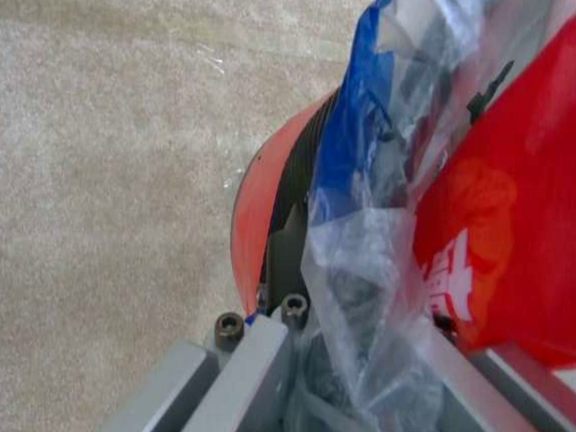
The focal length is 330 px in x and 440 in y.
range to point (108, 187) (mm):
484
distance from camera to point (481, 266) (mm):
86
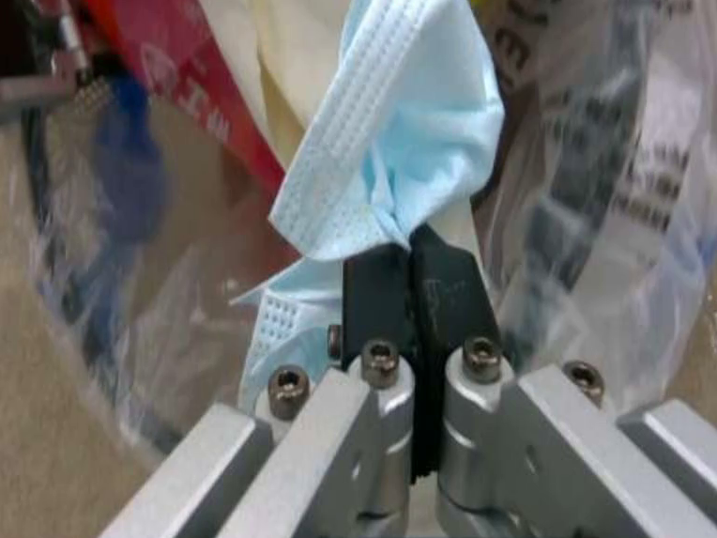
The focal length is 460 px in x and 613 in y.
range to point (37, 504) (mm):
624
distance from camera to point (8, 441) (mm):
650
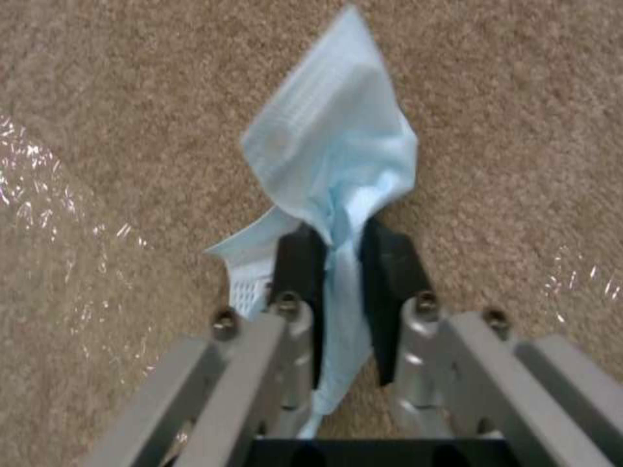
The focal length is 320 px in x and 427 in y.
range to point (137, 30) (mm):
155
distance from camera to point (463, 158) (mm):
150
